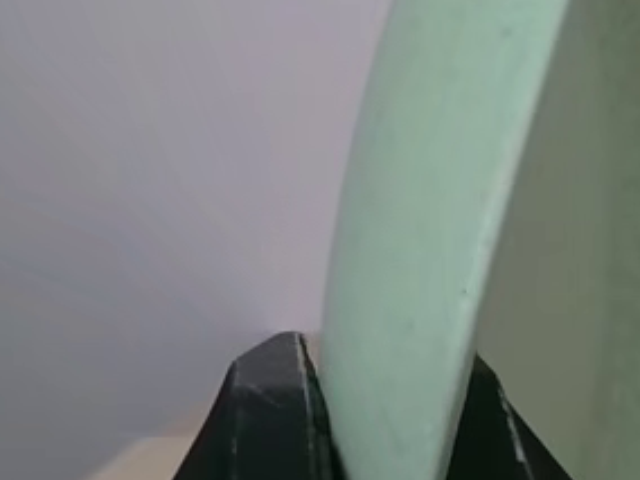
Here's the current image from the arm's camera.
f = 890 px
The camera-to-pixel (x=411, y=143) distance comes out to 66 mm.
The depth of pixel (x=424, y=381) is 62 mm.
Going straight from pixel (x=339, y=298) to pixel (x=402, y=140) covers 13 mm.
